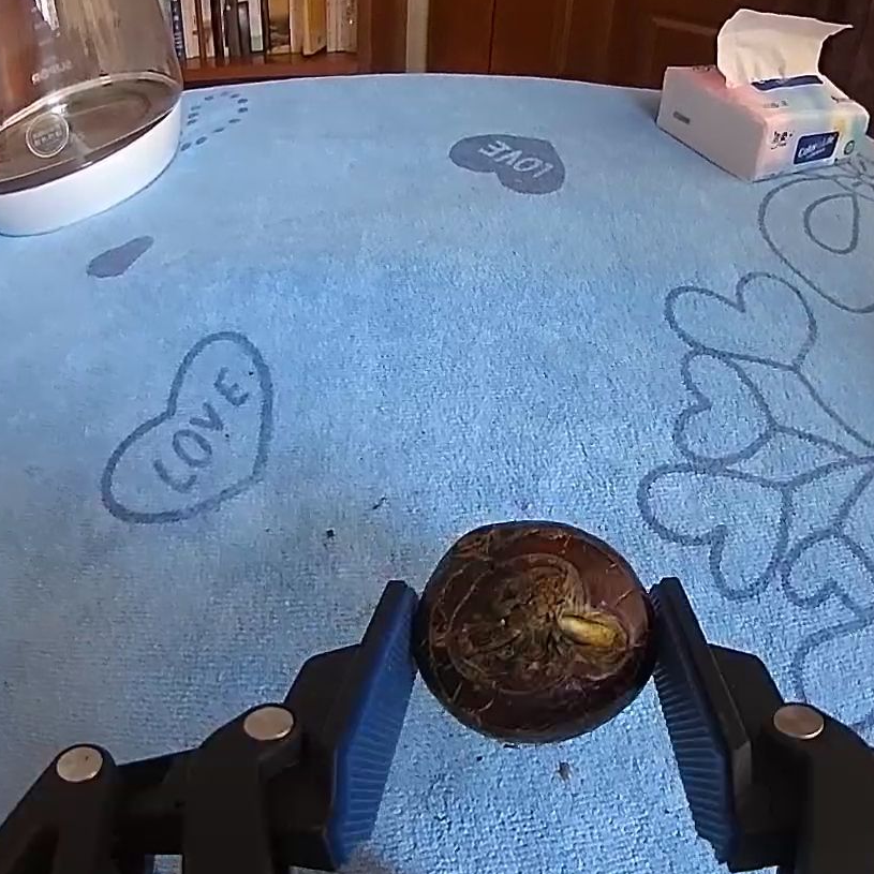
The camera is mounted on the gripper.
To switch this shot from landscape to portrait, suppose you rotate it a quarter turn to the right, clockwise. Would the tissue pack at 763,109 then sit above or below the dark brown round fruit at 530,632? below
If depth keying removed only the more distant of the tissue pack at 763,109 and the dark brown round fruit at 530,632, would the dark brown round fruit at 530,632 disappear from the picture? no
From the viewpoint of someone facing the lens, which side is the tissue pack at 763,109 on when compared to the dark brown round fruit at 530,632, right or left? left
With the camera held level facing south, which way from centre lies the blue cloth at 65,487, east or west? east
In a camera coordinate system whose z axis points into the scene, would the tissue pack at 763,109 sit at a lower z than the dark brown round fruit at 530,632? no
